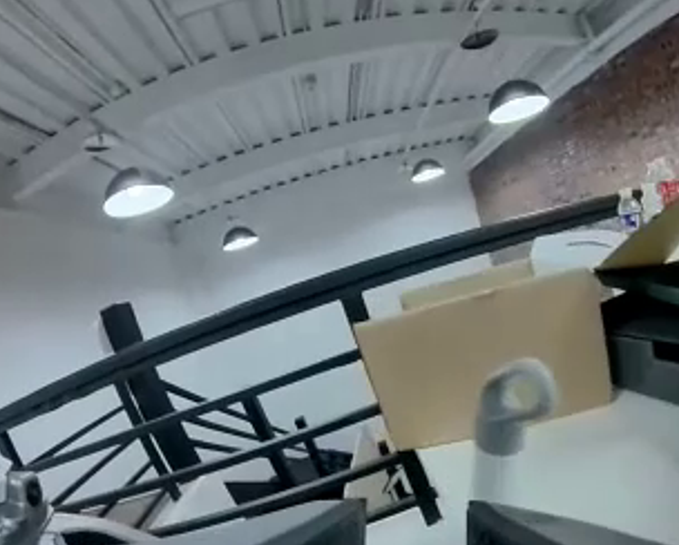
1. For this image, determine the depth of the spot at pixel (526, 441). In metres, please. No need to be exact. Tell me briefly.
The camera sees the spot at pixel (526, 441) at a depth of 0.24 metres.
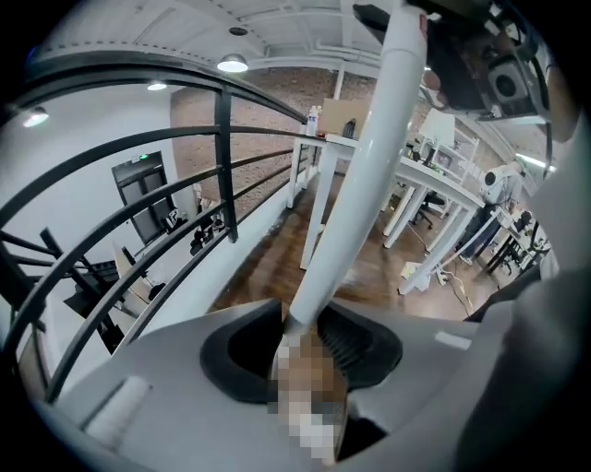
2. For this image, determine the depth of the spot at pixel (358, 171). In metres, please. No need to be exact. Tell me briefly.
The camera sees the spot at pixel (358, 171) at a depth of 0.08 metres.
